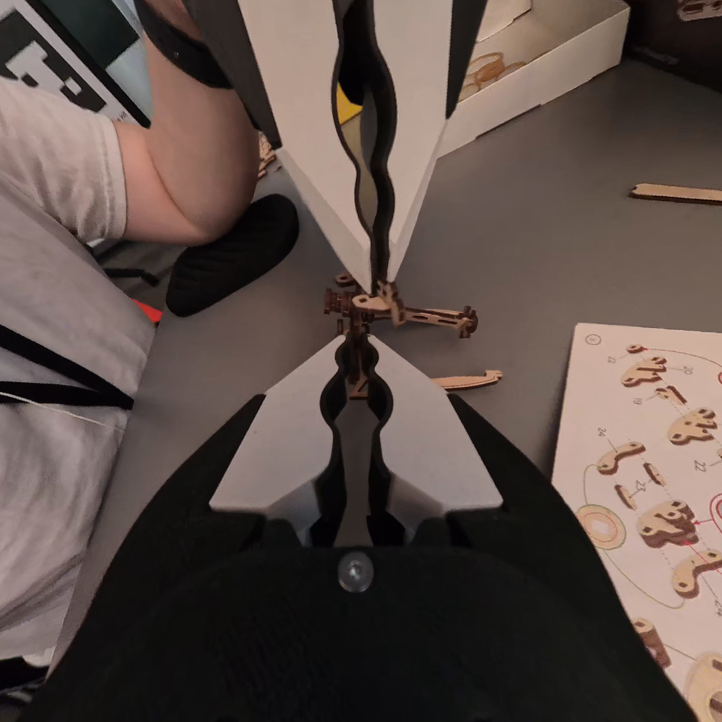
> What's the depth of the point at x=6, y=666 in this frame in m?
0.364
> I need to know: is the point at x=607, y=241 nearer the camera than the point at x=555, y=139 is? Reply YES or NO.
YES
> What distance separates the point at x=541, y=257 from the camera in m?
0.190
